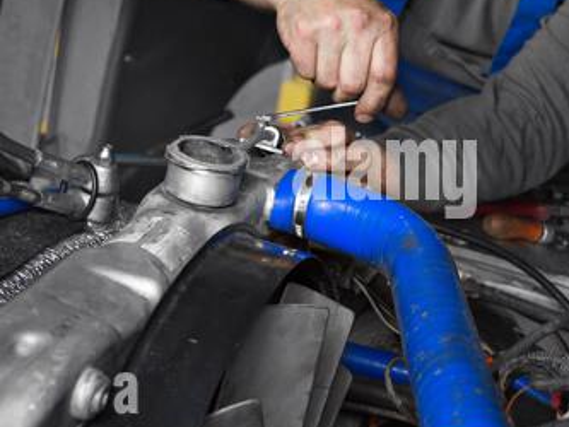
Operator: what is distance of the aluminum engine part at pixel <204, 171> to the camera
[mm] Reply in plain English.
Robot: The distance between the lens and the aluminum engine part at pixel <204, 171> is 1013 millimeters.
Operator: what is distance of the point at <146, 251> to the camera
[mm] Reply in plain English.
Robot: From where the picture was taken, the point at <146, 251> is about 956 millimeters away.
Operator: Is the hose clamp at pixel <303, 204> nearer the camera than the bolt at pixel <89, 393>, or is it the reverse? Reply in plain English.
Robot: Comparing the hose clamp at pixel <303, 204> and the bolt at pixel <89, 393>, the smaller distance from the camera belongs to the bolt.
Operator: how far apart the bolt at pixel <89, 393> and the hose clamp at pixel <303, 204>
[mm] Reply in plain English.
Robot: Going straight from the bolt at pixel <89, 393> to the hose clamp at pixel <303, 204> covers 295 millimeters.
Operator: What depth does the camera see the blue coolant hose at pixel <414, 294> at (mm)? Reply in plain English.
Robot: Along the camera's viewing axis, the blue coolant hose at pixel <414, 294> is 952 millimeters out.
